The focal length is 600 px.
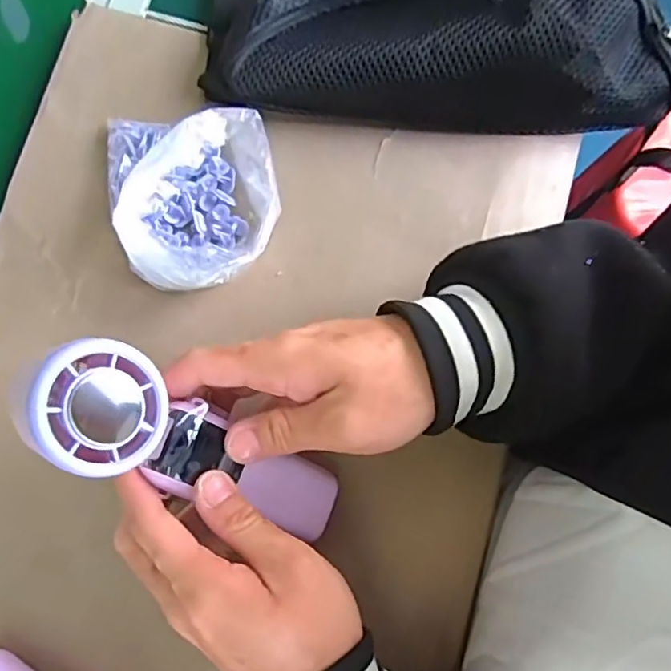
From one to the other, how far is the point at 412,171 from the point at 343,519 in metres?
0.221

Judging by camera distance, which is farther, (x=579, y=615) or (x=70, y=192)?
(x=70, y=192)

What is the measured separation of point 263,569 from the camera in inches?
9.62

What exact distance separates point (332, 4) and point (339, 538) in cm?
32.0

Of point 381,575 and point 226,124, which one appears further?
point 226,124

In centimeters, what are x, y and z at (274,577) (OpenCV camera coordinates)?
(-2.6, 10.2, 24.1)

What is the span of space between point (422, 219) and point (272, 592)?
251mm

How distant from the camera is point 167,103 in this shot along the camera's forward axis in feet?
1.316

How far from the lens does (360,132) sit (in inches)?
16.03

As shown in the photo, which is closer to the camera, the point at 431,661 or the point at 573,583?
the point at 573,583

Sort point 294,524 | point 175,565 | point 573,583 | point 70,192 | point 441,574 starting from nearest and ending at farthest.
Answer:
point 175,565, point 573,583, point 294,524, point 441,574, point 70,192

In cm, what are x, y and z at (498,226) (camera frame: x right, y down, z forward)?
(10.0, -6.6, 40.5)

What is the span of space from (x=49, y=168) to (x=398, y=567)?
0.321m

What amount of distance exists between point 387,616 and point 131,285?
0.242 metres

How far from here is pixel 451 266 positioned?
0.310 meters

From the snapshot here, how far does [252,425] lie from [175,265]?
0.115 meters

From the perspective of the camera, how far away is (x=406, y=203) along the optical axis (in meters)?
0.398

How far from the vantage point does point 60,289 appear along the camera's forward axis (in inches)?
13.92

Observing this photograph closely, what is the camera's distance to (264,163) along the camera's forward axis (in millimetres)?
381

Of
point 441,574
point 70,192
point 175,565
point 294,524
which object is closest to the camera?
point 175,565

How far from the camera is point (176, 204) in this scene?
0.371 m

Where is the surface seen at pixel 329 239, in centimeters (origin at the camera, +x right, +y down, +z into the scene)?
(-0.6, -5.7, 38.4)

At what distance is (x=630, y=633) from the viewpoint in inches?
8.92
